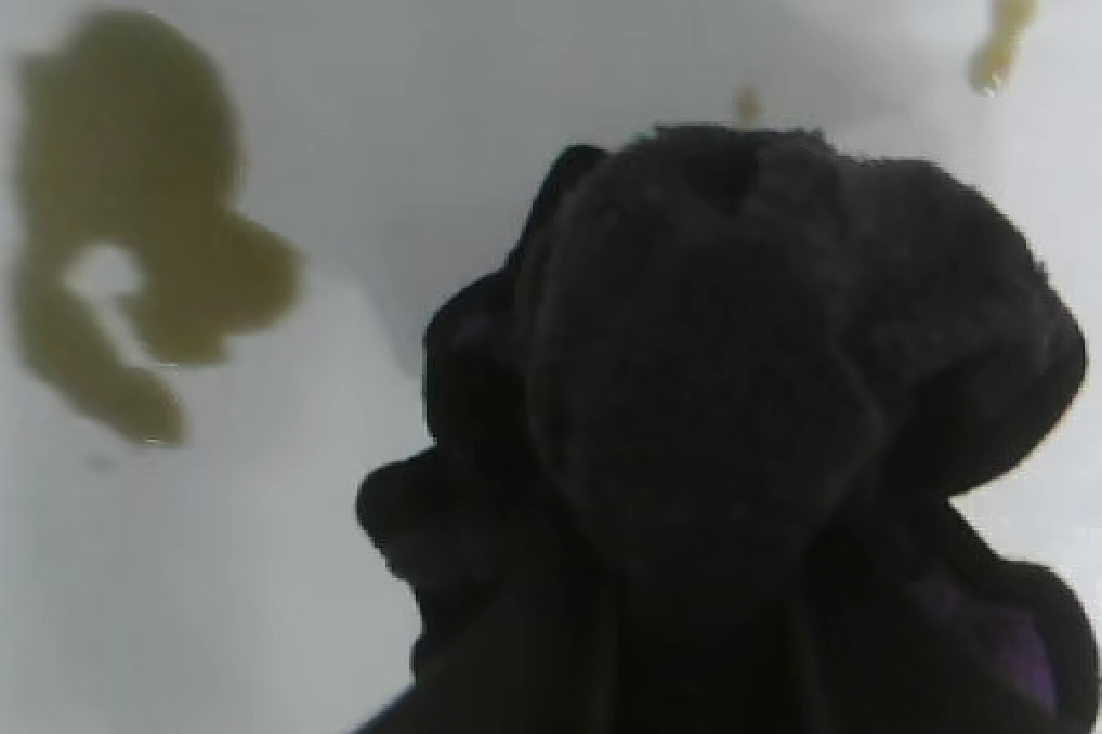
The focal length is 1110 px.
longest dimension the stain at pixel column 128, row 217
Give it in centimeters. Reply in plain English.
Around 7.8 cm, longest side.

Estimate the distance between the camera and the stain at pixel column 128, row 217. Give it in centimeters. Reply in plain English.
Around 19.7 cm.

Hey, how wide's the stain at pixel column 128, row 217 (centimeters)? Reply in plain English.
Maybe 4.6 cm.

